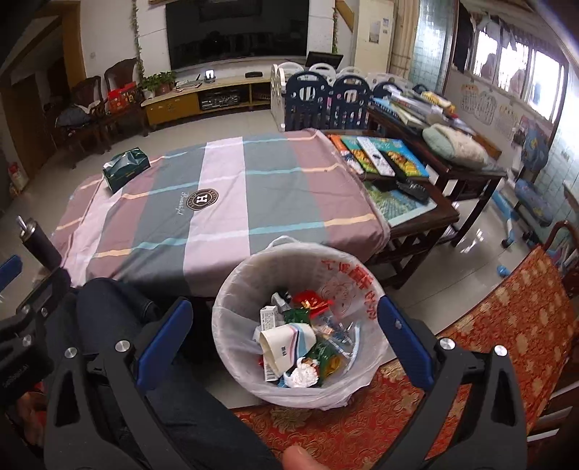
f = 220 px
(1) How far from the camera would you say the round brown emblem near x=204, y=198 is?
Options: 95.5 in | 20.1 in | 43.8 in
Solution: 20.1 in
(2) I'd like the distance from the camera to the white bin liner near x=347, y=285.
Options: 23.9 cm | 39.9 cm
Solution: 39.9 cm
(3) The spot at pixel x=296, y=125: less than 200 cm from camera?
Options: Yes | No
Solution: Yes
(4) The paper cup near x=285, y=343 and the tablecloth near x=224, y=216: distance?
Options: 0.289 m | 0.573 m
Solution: 0.289 m
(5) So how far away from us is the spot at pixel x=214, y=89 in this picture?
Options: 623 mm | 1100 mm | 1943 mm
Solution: 1943 mm
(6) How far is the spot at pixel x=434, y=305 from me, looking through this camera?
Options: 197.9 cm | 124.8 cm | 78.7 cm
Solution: 78.7 cm
